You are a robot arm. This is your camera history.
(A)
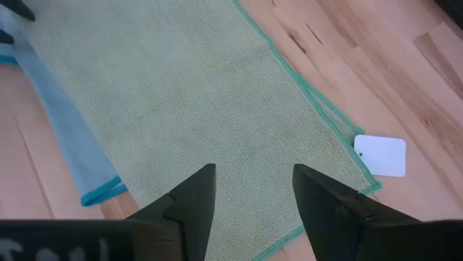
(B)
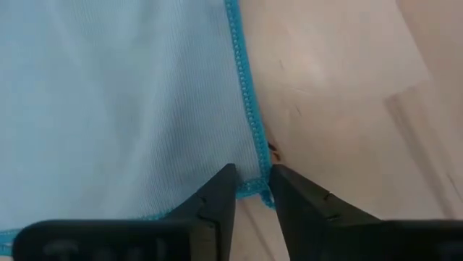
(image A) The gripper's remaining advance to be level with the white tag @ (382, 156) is 10.0 cm.
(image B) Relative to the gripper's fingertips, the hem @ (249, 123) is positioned 0.3 cm to the left, 2.4 cm up and 0.0 cm forward.
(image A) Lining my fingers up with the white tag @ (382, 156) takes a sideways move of 12.9 cm to the right.
